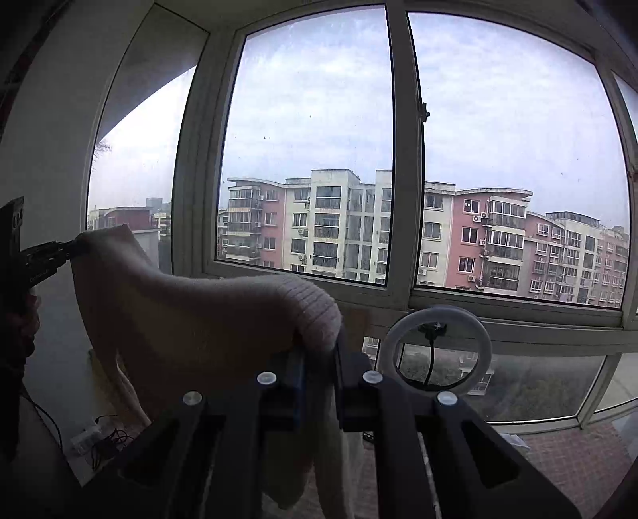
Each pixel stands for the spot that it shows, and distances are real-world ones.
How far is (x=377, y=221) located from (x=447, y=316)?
28.4 cm

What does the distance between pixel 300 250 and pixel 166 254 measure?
1.666 feet

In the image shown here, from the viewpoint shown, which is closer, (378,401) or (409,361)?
(378,401)

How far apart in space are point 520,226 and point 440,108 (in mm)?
368

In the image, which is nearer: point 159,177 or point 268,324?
point 268,324

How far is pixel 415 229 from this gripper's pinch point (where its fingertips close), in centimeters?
48.2

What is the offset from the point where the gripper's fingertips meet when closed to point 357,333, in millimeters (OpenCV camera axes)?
(94, 128, 451)

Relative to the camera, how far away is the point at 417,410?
2.37 inches

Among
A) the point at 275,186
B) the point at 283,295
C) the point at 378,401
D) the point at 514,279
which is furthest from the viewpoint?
the point at 275,186

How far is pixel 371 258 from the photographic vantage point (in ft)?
1.991

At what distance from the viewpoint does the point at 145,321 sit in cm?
12.2

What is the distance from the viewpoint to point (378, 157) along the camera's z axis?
0.561 metres

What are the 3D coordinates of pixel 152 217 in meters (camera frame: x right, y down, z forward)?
(-0.621, -0.179, 0.750)

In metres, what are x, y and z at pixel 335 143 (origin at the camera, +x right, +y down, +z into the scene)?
(0.044, -0.323, 0.595)

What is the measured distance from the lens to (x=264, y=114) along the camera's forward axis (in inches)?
25.74

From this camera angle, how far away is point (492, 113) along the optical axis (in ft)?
1.421

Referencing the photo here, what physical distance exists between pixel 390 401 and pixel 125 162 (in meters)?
1.216

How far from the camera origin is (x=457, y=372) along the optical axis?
20.83 inches

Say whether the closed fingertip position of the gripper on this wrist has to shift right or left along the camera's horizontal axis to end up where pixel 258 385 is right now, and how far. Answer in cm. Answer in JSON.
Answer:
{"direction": "left", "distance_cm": 2.1}

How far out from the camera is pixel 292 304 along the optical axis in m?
0.100

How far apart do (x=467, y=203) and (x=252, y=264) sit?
0.637m

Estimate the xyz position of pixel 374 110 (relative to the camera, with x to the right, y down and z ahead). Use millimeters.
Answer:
(145, -406, 541)

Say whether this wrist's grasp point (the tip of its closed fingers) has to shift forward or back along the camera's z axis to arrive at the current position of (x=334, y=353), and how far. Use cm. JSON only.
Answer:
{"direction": "back", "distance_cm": 3.7}

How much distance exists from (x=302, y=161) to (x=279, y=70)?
359mm

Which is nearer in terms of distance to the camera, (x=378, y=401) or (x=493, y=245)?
(x=378, y=401)

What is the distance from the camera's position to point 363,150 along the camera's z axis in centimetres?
57.2

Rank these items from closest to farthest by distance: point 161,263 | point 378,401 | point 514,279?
point 378,401 → point 514,279 → point 161,263
